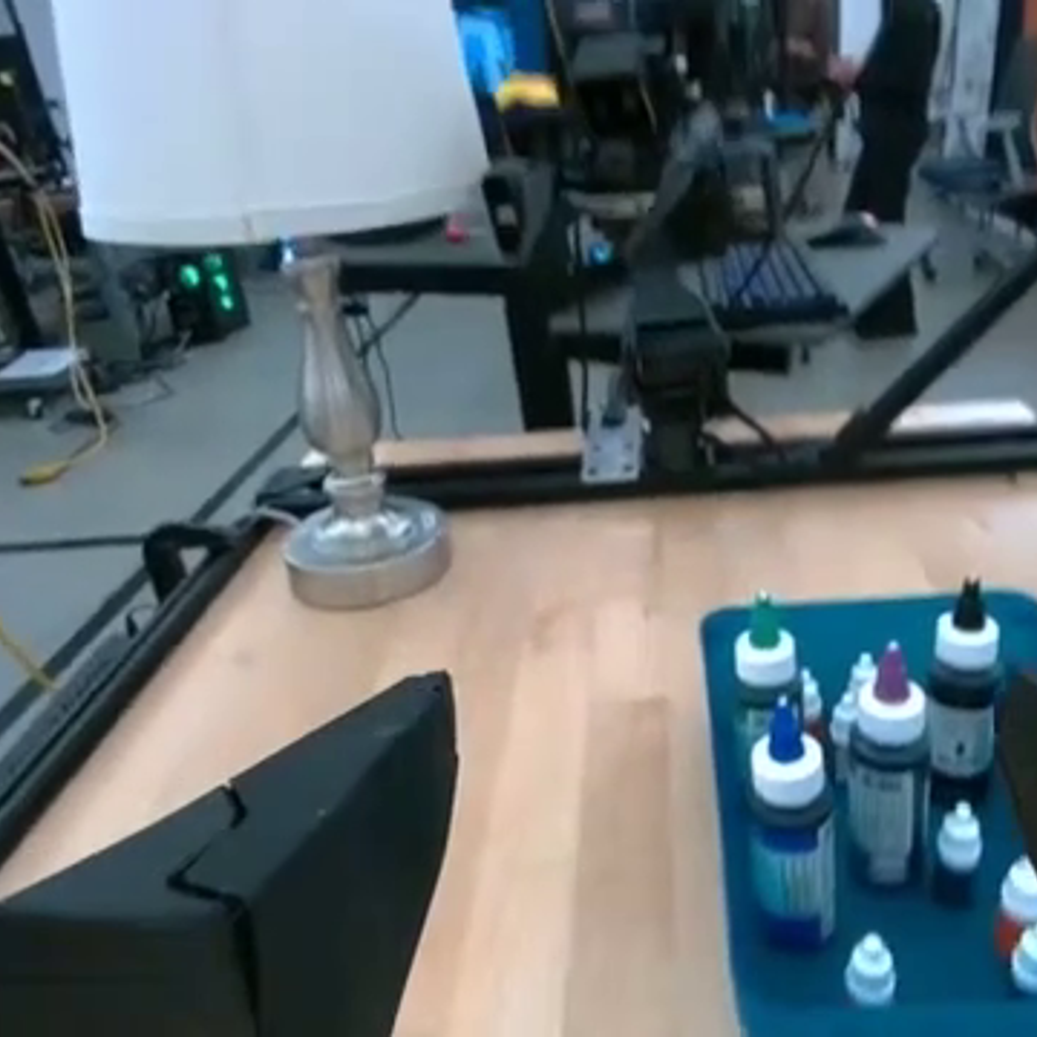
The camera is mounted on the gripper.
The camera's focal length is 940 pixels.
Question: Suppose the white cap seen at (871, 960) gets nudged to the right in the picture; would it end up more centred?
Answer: no

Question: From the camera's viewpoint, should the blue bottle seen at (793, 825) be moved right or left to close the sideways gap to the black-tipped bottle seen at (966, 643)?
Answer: right

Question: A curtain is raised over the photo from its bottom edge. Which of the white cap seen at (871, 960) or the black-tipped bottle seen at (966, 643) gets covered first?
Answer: the white cap

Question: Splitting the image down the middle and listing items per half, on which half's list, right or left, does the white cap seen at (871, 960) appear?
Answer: right

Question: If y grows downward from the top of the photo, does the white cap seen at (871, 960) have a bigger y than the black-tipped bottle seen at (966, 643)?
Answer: yes

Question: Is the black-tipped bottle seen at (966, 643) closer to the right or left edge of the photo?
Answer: right

